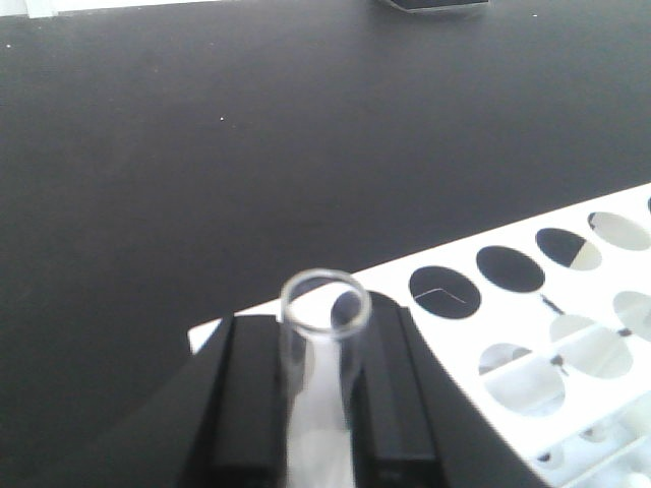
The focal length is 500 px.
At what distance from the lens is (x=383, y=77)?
0.529 m

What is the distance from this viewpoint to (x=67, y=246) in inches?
12.22

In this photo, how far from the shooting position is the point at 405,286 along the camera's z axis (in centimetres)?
17.4

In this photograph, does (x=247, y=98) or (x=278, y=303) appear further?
(x=247, y=98)

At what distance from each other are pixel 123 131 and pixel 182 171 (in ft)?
0.249

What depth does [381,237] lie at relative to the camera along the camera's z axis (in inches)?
13.28

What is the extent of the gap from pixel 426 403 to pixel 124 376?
206 mm

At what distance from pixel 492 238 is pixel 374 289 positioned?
0.058m

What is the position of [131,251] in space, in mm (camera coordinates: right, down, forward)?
(-113, 17, 311)

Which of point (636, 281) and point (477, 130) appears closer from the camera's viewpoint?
point (636, 281)

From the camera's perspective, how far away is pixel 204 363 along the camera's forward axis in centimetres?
9.0

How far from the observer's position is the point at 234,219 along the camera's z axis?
0.340 m

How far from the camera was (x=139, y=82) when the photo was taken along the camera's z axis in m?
0.478

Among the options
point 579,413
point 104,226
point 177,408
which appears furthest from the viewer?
point 104,226

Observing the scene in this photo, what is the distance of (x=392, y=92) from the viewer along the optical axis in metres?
0.505

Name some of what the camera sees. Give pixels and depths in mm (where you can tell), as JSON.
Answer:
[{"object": "white rack", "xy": [463, 330], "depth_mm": 162}, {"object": "clear test tube", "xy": [317, 407]}]

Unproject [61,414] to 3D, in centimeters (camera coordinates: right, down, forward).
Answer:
(-11.5, 8.6, 23.1)
